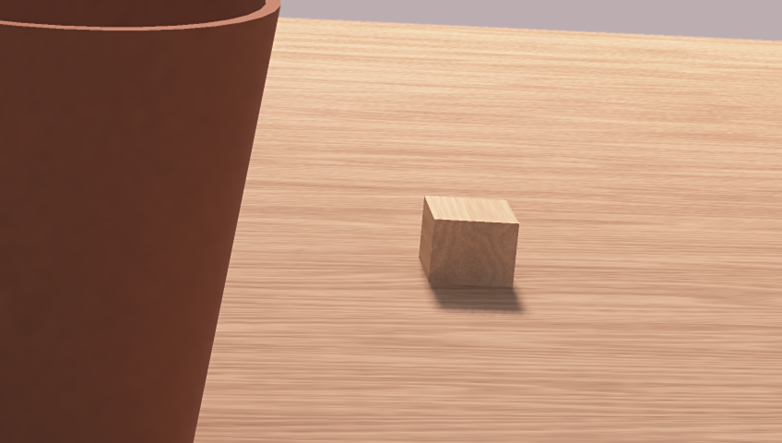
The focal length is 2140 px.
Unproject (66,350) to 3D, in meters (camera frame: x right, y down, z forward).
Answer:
(-0.063, 0.025, 0.413)

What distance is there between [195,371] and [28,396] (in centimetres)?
3.8

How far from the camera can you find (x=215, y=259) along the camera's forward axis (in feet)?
1.41

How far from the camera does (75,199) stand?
0.40m

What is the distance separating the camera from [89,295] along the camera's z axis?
1.344 ft

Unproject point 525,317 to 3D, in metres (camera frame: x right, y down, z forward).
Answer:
(0.037, 0.027, 0.593)

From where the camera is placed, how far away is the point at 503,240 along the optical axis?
0.62 meters

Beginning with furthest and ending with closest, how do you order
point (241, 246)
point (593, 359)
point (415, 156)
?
1. point (415, 156)
2. point (241, 246)
3. point (593, 359)

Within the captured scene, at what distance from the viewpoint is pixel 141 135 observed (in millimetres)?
401

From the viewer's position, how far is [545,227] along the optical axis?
2.252ft

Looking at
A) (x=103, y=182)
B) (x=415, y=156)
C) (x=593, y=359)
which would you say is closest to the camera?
(x=103, y=182)

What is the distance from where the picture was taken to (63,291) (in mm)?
408

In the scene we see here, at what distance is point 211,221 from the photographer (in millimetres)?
423

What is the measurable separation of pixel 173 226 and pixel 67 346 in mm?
31

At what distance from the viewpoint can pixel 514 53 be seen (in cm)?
96.8

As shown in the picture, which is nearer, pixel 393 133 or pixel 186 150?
pixel 186 150

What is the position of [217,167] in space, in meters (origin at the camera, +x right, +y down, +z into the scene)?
(-0.034, -0.011, 0.418)

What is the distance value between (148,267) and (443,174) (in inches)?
13.22

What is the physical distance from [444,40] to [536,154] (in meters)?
0.21

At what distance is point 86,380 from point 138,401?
1.3 centimetres

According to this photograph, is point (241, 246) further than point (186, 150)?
Yes

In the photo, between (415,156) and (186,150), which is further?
(415,156)

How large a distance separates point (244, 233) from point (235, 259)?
1.10 inches
